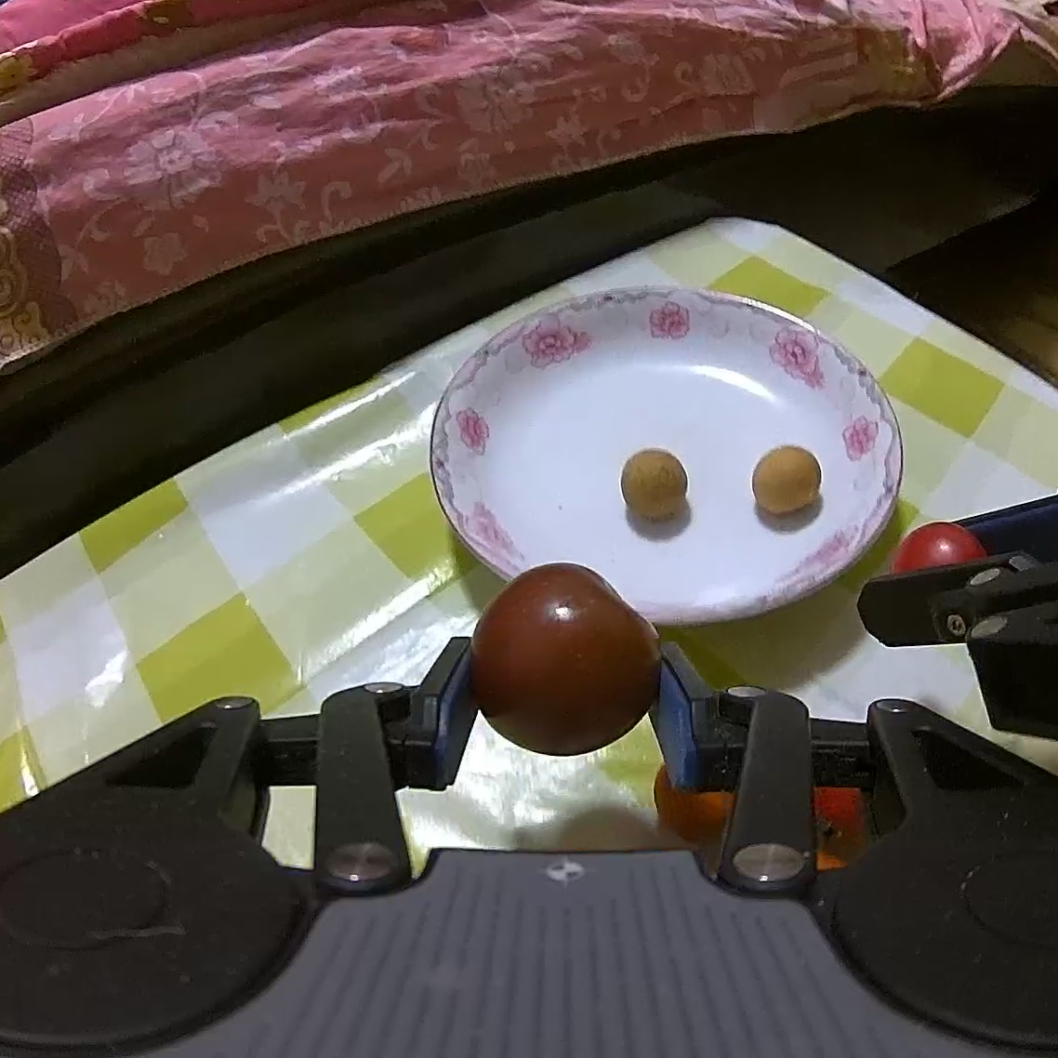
Not the length, the width: how wide is the small round brown fruit near (x=565, y=665) in m? Roughly is fine.
Approximately 0.04m
Which of the pink quilt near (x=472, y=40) and the dark tomato near (x=937, y=544) is at the greater distance from the camera?
The pink quilt
Which is further into the scene, the small round brown fruit near (x=565, y=665) or the white floral-edged ceramic plate?
The white floral-edged ceramic plate
